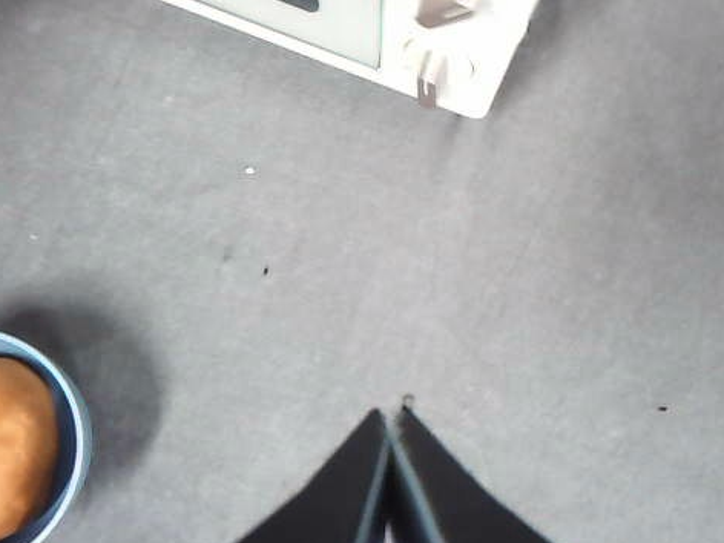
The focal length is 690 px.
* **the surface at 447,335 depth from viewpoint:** 41 cm
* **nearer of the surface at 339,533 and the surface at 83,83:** The surface at 339,533
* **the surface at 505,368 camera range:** 40 cm
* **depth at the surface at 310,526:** 9 cm
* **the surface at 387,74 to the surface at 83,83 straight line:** 19 cm
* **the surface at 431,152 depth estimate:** 42 cm
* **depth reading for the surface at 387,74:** 38 cm
